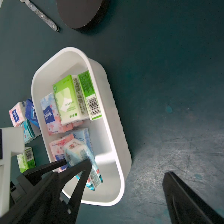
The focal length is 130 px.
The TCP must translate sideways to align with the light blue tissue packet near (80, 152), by 0.048 m left.
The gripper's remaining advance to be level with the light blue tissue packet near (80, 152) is 0.094 m.
